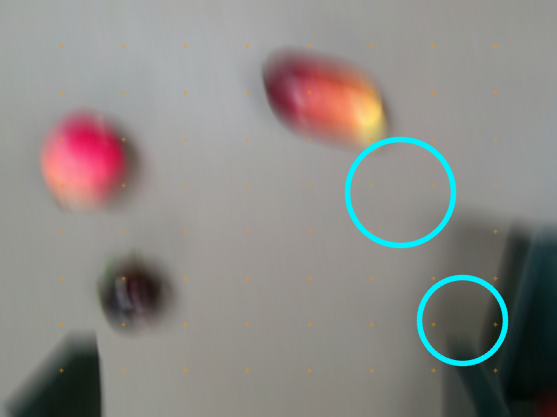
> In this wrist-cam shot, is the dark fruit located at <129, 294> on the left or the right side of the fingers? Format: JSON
{"result": "left"}
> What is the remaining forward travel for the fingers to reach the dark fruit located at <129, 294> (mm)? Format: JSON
{"result_mm": 402}
